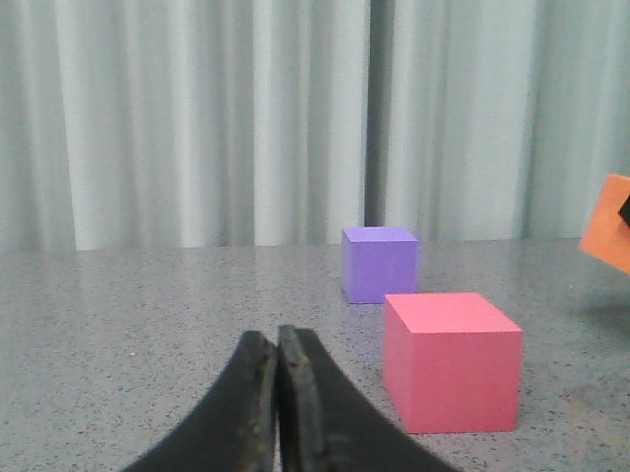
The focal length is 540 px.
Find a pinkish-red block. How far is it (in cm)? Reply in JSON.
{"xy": [450, 344], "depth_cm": 29.1}
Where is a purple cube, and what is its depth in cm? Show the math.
Position in the image: (379, 255)
Endpoints: (380, 227), (380, 302)
Size in the image = 302 - 227 = 75 px
Actual size ≈ 7.4 cm
Depth = focal length * actual size / size in the image = 540 * 7.4 / 75 = 53.3 cm
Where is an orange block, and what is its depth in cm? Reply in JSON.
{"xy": [606, 238], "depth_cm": 42.1}
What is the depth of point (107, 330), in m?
0.451
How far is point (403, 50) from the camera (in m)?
0.676
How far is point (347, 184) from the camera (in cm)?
70.7
